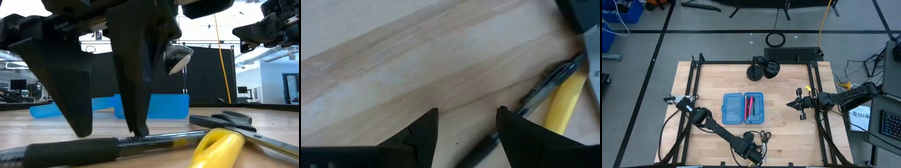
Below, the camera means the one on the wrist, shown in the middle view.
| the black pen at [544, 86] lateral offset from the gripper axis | Right: 6 centimetres. |
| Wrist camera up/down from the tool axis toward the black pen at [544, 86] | Up. |
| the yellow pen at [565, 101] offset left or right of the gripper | Right: 8 centimetres. |
